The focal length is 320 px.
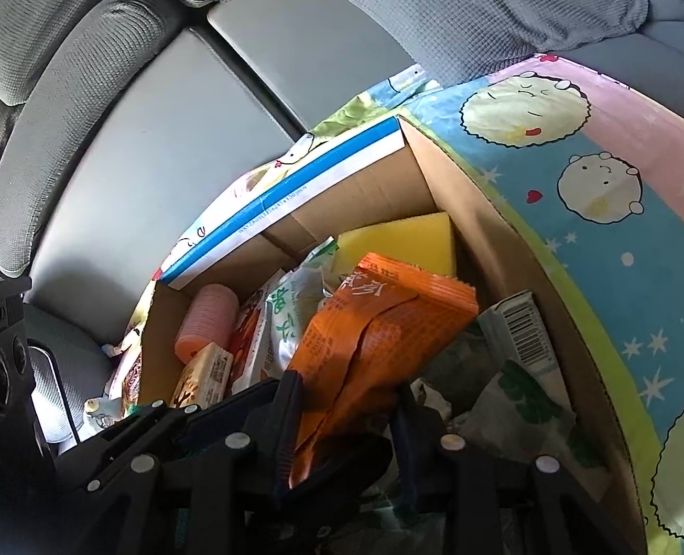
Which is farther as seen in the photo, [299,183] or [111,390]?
[111,390]

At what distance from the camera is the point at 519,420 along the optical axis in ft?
0.30

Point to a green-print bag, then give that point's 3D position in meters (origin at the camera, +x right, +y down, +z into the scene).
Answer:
[516,399], at (0.063, 0.043, 0.098)

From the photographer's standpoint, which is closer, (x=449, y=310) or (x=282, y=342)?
(x=449, y=310)

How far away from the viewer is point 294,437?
0.09m

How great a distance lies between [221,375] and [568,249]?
0.27 metres

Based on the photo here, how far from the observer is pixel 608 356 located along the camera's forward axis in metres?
0.15

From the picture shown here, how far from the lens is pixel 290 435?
83 mm

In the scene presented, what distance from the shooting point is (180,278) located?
25.8 cm

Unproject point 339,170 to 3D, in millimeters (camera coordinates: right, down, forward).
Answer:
(-2, -74, 215)

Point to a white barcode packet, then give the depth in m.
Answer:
(524,330), 0.114 m

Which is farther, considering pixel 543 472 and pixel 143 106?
pixel 143 106

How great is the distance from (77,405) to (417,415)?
0.90m

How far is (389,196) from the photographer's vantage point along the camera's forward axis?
241 mm

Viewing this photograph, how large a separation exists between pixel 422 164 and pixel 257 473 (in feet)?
0.68

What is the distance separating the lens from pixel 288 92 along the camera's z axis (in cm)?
45.3

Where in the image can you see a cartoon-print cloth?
[655,231]

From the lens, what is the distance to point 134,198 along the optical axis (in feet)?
1.66

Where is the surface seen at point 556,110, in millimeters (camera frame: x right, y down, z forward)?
(235, -191, 264)

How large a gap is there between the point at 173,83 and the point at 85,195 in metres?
0.28
